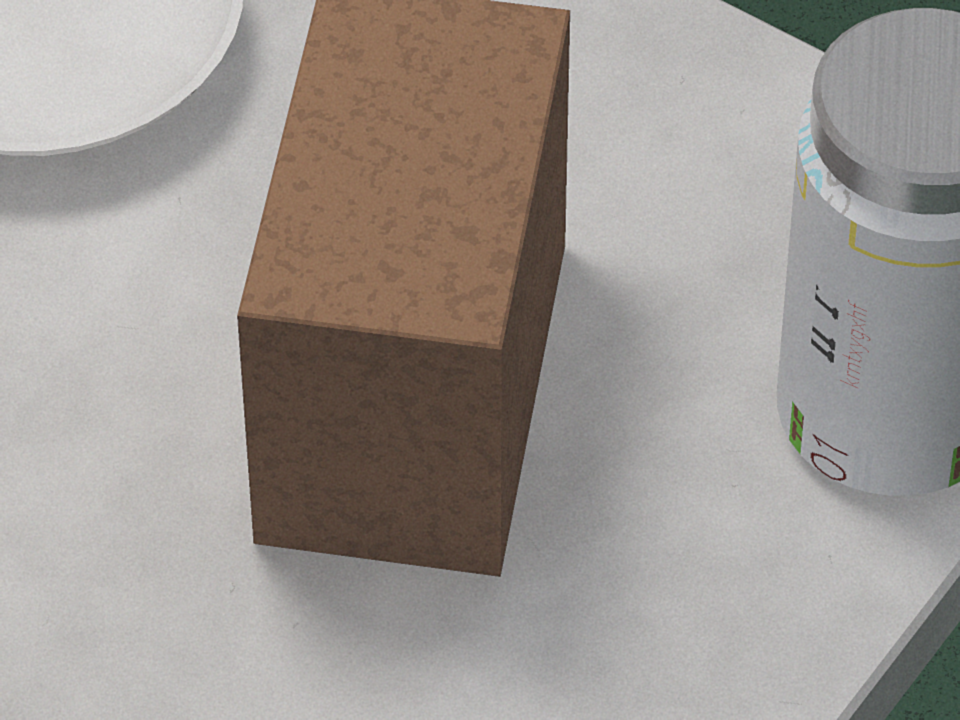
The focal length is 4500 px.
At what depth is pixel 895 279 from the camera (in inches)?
43.11

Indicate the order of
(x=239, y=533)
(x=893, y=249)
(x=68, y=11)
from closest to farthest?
(x=893, y=249)
(x=239, y=533)
(x=68, y=11)

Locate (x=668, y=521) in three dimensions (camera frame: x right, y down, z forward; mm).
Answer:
(49, 42, 1167)

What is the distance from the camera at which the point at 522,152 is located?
111.7cm

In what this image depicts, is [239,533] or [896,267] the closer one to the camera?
[896,267]

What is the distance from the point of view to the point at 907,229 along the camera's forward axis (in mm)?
1082

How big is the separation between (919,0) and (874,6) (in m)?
0.025

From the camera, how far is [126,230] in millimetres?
1227

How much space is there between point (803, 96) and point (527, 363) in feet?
0.487

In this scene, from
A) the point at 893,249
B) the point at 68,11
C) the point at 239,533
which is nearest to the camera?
the point at 893,249

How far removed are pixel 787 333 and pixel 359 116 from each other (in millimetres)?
124

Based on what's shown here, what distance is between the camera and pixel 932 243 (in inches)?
42.63

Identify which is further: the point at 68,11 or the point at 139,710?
the point at 68,11

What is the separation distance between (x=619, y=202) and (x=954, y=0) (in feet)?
3.952

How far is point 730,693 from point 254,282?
0.532ft

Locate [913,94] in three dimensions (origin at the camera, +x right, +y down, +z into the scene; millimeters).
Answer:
(104, -64, 1084)

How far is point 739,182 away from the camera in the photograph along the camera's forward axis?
1237 mm

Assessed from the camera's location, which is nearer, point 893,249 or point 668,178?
point 893,249

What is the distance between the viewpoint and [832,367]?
1134 mm

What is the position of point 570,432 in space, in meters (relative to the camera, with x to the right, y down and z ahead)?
(0.024, 0.019, 1.185)

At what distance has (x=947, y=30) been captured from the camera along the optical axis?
1096 mm

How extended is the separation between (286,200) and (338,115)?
0.030m

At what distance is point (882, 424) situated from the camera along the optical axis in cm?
114.1
